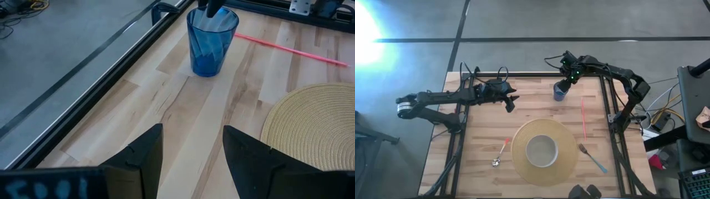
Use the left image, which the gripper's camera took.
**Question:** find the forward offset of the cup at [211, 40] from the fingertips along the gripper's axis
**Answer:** 22.9 cm

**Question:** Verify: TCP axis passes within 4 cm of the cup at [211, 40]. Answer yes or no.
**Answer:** no

